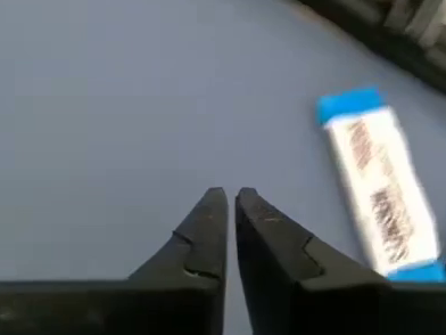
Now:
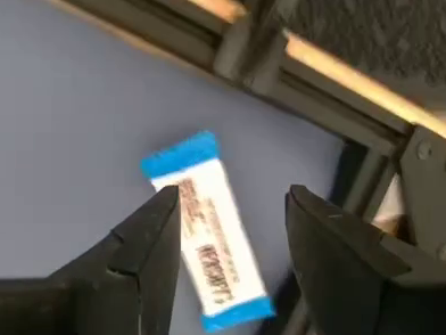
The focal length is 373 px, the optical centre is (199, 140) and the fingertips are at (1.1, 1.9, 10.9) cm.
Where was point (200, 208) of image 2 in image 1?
[373, 152]
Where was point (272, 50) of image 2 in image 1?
[435, 9]
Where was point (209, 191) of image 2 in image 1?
[381, 137]
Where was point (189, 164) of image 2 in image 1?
[362, 108]
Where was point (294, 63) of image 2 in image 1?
out of view
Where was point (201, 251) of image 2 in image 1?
[374, 199]
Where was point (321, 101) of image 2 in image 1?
out of view
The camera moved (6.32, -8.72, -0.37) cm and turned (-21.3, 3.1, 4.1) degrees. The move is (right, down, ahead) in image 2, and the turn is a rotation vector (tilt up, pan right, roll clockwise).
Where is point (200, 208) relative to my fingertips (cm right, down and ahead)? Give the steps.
Match in image 1: (373, 152)
Lens distortion: small
Without the rotation = (373, 152) rotated by (21.3, -3.1, -4.1) degrees = (355, -3)
Parallax in y = -3 - 208 = -211 px
Pixels from centre = -3 - 140 = -143 px
Depth = (focal length * move down - pixels from centre * move ahead) / parallax = (373 * (-8.72) - (-143) * (-0.37)) / (-211) = (-3252.56 - 52.91) / (-211) = -3305.47 / (-211) = 15.7 cm
Right of the camera = (x - centre x) * depth / focal length = (200 - 199) * 15.7 / 373 = 0.0 cm
Down from the camera = (y - centre y) * depth / focal length = (208 - 140) * 15.7 / 373 = 2.9 cm
From the fingertips = (right, down, depth) - fingertips = (0.0, 2.9, 15.7) - (1.1, 1.9, 10.9) = (-1.1, 1.0, 4.8) cm
Between the fingers? no
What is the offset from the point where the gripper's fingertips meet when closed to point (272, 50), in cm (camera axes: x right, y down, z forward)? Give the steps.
Match in image 1: (435, 9)
Lens distortion: small
Without the rotation = (435, 9) rotated by (21.3, -3.1, -4.1) degrees = (444, -193)
Parallax in y = -193 - 50 = -243 px
Pixels from centre = -193 - 140 = -333 px
Depth = (focal length * move down - pixels from centre * move ahead) / parallax = (373 * (-8.72) - (-333) * (-0.37)) / (-243) = (-3252.56 - 123.21) / (-243) = -3375.77 / (-243) = 13.9 cm
Right of the camera = (x - centre x) * depth / focal length = (272 - 199) * 13.9 / 373 = 2.7 cm
Down from the camera = (y - centre y) * depth / focal length = (50 - 140) * 13.9 / 373 = -3.4 cm
From the fingertips = (right, down, depth) - fingertips = (2.7, -3.4, 13.9) - (1.1, 1.9, 10.9) = (1.6, -5.3, 3.0) cm
Between the fingers? no
